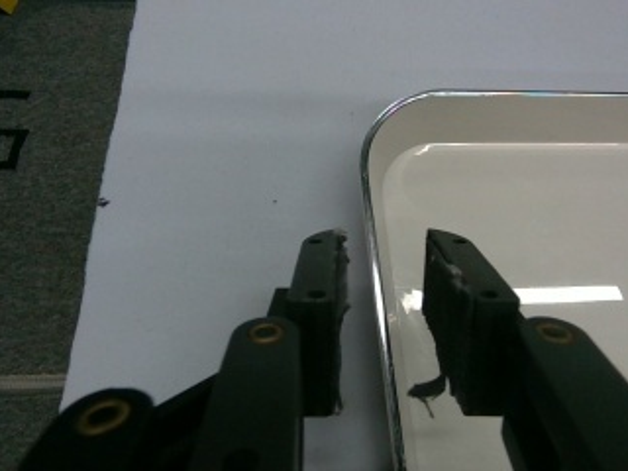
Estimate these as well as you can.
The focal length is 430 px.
Operator: Between point <99, 73> and point <513, 103>, which is nearer the lens?
Robot: Looks like point <513, 103>.
Operator: If you measured from the camera, would point <326, 403> or point <175, 126> be closer?
Robot: Point <326, 403> is closer to the camera.
Operator: From the camera's point of view, is point <499, 55> more than 10 cm away? (Y/N)
Robot: Y
Operator: Seen from the camera, which is farther off, point <91, 171> or point <108, 358>?
Robot: Point <91, 171> lies farther out.
